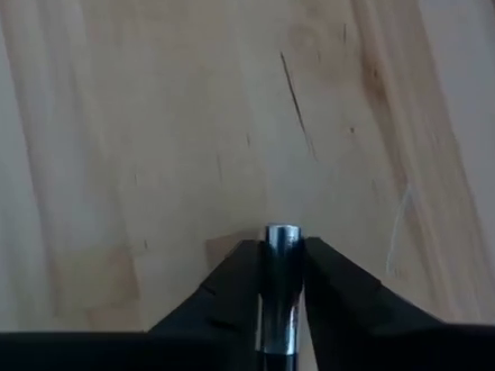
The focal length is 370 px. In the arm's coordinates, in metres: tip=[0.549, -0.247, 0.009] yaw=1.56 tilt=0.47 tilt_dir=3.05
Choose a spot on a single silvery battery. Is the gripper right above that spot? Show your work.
Single silvery battery: at (281, 282)
Spot straight below the gripper: (271, 255)
Error right in the picture ≈ 0.001 m
Error up in the picture ≈ -0.007 m
Picture right, in the arm's axes = (cos(yaw), sin(yaw)) = (cos(1.56), sin(1.56)) = (0.011, 1.000)
Picture up, in the arm's axes = (-sin(yaw), cos(yaw)) = (-1.000, 0.011)
Move = error right × picture right + error up × picture up = 0.001 × (0.011, 1.000) + (-0.007) × (-1.000, 0.011) = (0.007, 0.001) m
New position = tip + move = (0.549, -0.247) + (0.007, 0.001) = (0.556, -0.246) m
Length of the move = √(0.007² + 0.001²) = 0.007 m
Lined up (within 0.02 m)? 0.007 < 0.02, so yes
